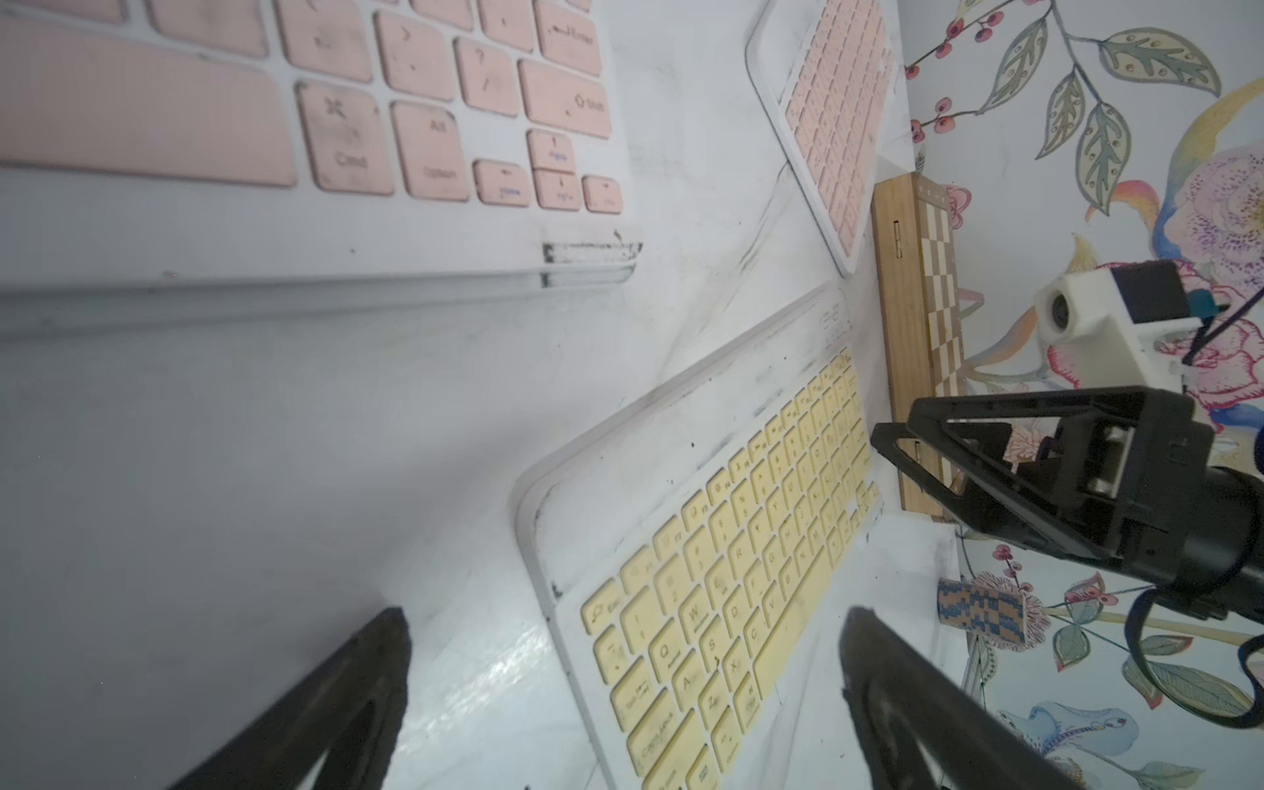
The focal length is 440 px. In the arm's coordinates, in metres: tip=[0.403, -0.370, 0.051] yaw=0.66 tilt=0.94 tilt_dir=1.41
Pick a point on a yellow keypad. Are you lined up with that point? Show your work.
Yellow keypad: pixel (695, 623)
Going straight down, the gripper lands at: (535, 595)
Gap right in the image ≈ 0.066 m
Gap up in the image ≈ -0.024 m
Image right, in the arm's axes = (cos(yaw), sin(yaw)) = (cos(0.66), sin(0.66)) = (0.790, 0.613)
Image up, in the arm's axes = (-sin(yaw), cos(yaw)) = (-0.613, 0.790)
Move = gap right × image right + gap up × image up = 0.066 × (0.790, 0.613) + (-0.024) × (-0.613, 0.790) = (0.067, 0.021) m
Target = tip + move = (0.403, -0.370) + (0.067, 0.021) = (0.470, -0.349) m
Length of the move = √(0.067² + 0.021²) = 0.070 m
Lined up (within 0.02 m)? 0.070 ≥ 0.02, so no
